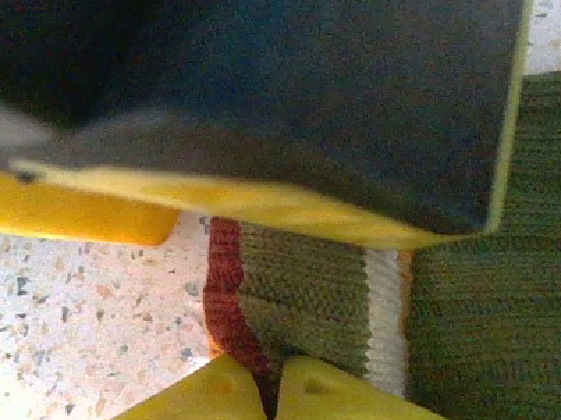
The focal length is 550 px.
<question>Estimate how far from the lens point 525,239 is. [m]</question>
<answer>about 0.104 meters</answer>
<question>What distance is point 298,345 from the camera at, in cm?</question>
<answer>about 8.8 centimeters</answer>
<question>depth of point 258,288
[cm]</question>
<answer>about 8.8 centimeters</answer>
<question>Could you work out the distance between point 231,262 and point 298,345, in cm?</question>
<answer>about 1.7 centimeters</answer>
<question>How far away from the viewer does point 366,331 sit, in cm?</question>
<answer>about 9.1 centimeters</answer>
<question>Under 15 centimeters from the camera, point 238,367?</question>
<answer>yes</answer>
